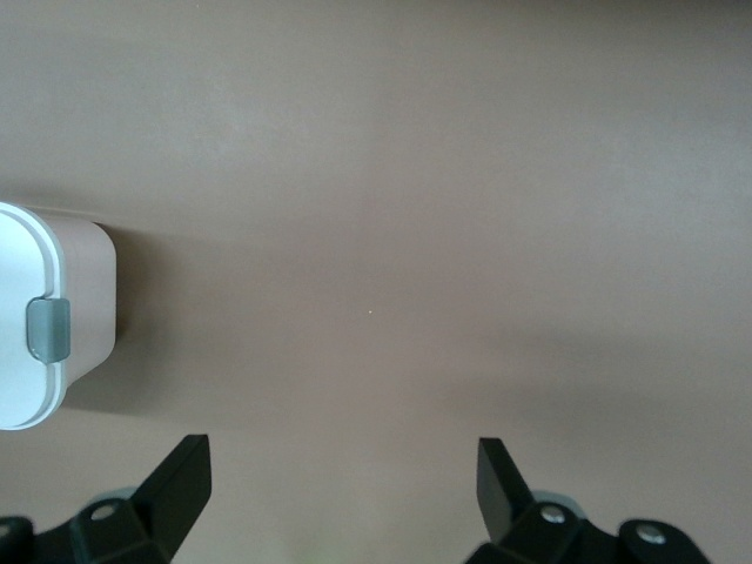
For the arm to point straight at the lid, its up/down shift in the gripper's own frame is 6 mm up.
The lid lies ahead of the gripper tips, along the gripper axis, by 270 mm.
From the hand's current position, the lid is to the left.
